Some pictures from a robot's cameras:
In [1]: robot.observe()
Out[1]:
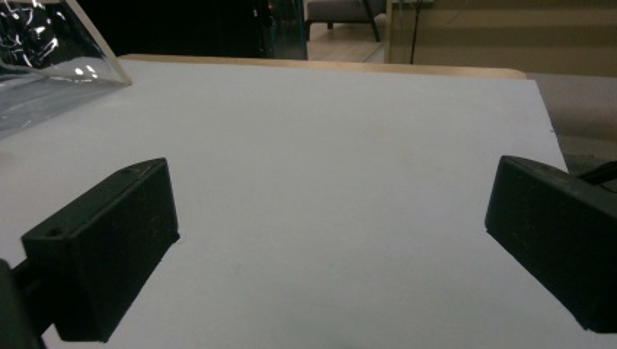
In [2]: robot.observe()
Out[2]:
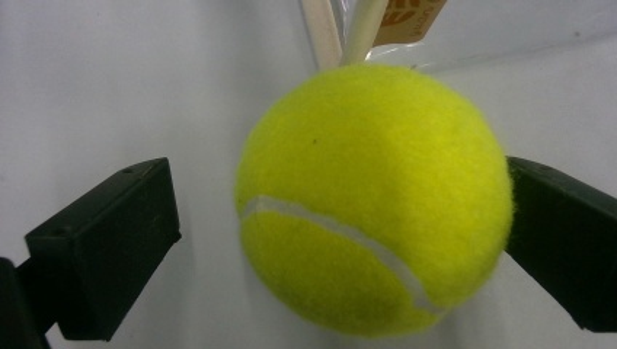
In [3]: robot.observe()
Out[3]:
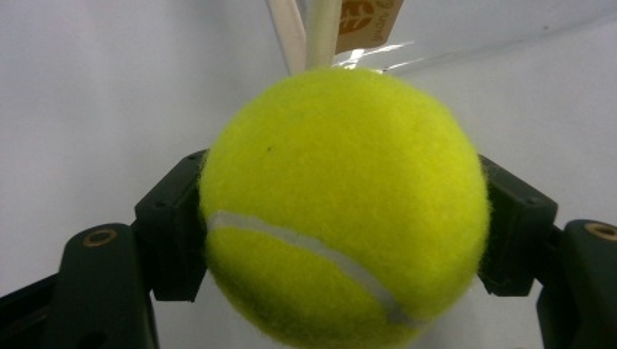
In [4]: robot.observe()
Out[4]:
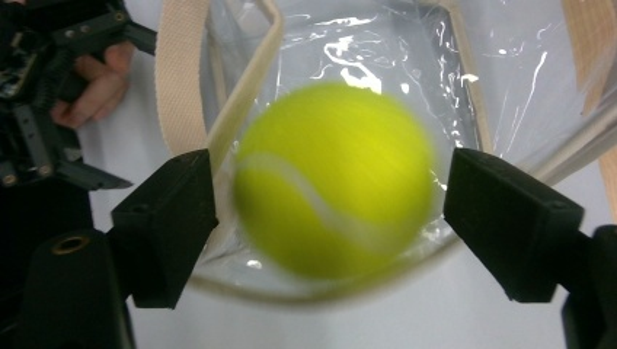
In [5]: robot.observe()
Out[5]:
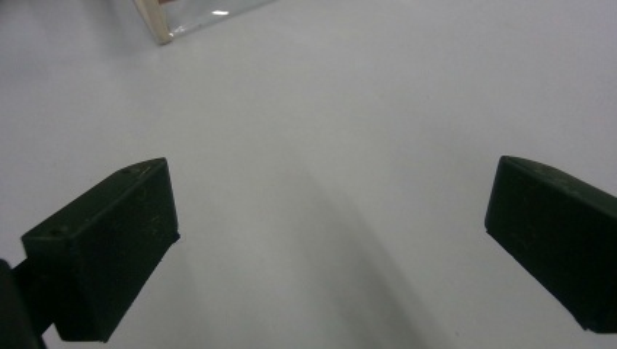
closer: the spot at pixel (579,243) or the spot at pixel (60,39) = The spot at pixel (579,243)
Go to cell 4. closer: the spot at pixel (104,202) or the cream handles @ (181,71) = The cream handles @ (181,71)
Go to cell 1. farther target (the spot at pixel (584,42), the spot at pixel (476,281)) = The spot at pixel (584,42)
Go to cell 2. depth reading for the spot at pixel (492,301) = 11.1 centimeters
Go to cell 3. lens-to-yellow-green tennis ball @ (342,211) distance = 5.7 centimeters
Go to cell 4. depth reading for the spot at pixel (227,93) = 30.4 centimeters
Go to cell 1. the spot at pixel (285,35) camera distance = 135.4 centimeters
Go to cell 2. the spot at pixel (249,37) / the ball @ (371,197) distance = 9.6 centimeters
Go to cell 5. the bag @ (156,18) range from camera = 22.3 centimeters
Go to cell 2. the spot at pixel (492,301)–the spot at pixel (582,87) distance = 8.7 centimeters
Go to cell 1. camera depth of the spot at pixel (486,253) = 16.5 centimeters
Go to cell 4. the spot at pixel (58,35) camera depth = 20.7 centimeters
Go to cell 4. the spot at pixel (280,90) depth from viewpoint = 31.8 centimeters
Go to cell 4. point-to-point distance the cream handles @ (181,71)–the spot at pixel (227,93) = 13.4 centimeters
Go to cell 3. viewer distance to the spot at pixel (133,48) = 13.1 centimeters
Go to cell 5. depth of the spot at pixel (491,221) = 8.6 centimeters
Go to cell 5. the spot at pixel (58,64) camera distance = 24.1 centimeters
